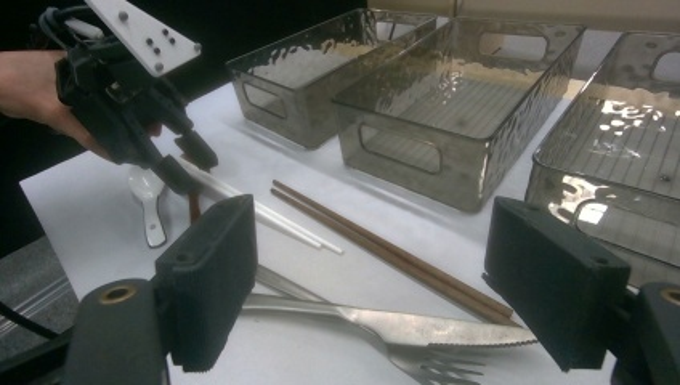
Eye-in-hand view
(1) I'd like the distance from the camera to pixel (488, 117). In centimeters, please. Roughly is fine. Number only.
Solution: 40
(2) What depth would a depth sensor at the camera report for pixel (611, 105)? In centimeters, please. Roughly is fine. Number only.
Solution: 38
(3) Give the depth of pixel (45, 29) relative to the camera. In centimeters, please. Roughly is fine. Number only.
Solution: 27
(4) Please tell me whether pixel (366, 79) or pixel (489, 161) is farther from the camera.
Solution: pixel (366, 79)
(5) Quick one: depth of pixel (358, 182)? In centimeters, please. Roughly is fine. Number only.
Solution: 35
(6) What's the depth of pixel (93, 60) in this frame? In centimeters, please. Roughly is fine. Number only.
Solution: 24
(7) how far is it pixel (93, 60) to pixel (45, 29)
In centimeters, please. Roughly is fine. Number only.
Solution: 7
